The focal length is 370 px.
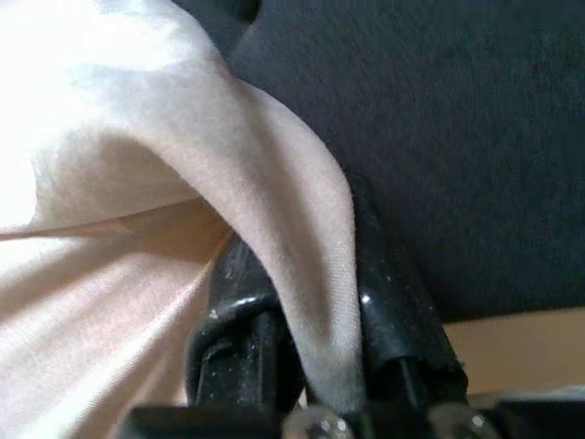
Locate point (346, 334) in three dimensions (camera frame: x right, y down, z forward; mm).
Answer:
(9, 19, 57)

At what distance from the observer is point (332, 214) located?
0.202 feet

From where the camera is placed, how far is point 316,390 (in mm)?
56

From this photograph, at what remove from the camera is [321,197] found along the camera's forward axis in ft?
0.21

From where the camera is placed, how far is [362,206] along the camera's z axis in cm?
6.9

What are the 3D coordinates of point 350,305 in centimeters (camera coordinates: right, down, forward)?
(1.0, 1.4, 5.8)

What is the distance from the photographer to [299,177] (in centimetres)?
6.5

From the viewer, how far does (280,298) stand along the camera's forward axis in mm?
57

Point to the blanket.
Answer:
(138, 183)

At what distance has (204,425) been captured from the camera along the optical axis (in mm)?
53

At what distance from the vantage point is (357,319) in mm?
57
